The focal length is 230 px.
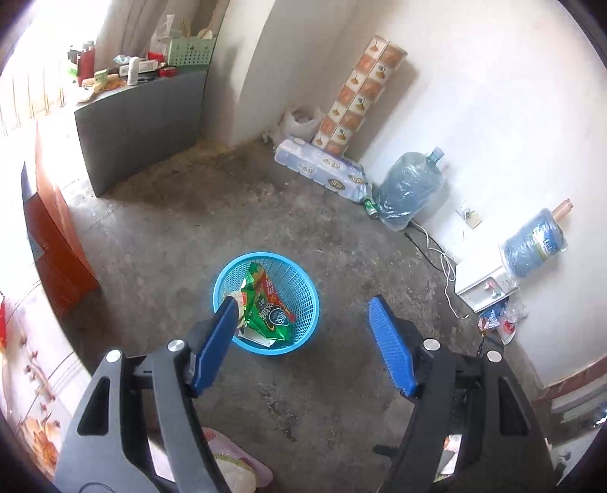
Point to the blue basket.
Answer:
[265, 302]

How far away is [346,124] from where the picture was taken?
1.08m

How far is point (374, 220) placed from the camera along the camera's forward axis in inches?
47.48

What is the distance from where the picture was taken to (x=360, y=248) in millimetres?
1051

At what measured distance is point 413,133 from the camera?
1.09 metres

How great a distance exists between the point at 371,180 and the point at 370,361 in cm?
106.2

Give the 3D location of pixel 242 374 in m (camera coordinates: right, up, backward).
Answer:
(-0.176, -0.371, -0.567)

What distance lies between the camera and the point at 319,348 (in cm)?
70.0

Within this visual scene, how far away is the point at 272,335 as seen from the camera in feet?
1.74

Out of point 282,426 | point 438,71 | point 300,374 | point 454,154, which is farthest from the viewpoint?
point 454,154

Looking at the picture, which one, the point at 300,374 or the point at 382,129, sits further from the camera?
the point at 382,129

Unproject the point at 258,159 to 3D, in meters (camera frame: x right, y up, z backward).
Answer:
(-0.240, 0.427, -1.127)

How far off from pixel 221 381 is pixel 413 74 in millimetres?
1535

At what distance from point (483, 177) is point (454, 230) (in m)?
0.39

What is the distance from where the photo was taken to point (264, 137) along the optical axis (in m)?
1.22

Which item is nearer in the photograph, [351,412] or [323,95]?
[351,412]

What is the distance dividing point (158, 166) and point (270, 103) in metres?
0.64

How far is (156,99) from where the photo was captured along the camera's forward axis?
605mm
